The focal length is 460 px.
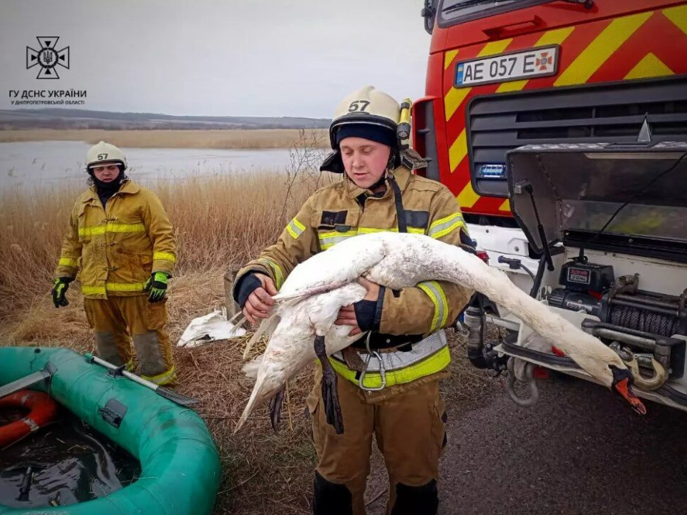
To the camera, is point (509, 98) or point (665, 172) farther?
point (509, 98)

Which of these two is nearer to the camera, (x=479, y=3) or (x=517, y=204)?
(x=517, y=204)

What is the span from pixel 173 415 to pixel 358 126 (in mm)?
2155

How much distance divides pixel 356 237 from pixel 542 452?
234cm

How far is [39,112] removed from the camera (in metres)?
7.07

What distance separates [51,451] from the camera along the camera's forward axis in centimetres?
348

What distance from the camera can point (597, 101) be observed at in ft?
9.32

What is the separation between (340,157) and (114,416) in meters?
2.37

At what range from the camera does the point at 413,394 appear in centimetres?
208

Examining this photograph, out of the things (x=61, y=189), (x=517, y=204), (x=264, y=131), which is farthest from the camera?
(x=264, y=131)

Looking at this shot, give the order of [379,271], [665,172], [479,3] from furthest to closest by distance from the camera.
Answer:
[479,3]
[665,172]
[379,271]

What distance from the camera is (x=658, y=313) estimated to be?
2.43m

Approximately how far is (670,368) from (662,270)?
0.68 m

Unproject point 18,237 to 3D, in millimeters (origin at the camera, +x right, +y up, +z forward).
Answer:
(-4838, 293, 6767)

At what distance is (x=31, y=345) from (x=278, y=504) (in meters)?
4.15

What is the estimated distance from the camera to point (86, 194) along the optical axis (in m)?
4.17

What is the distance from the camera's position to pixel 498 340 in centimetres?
466

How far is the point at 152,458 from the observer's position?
260cm

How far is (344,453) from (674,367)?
5.37 feet

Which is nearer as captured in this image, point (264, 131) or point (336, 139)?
point (336, 139)

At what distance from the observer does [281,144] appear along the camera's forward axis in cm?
877

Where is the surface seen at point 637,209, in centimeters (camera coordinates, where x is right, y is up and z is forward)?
(177, 29, 276)

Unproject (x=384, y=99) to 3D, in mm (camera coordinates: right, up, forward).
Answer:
(189, 729, 2103)
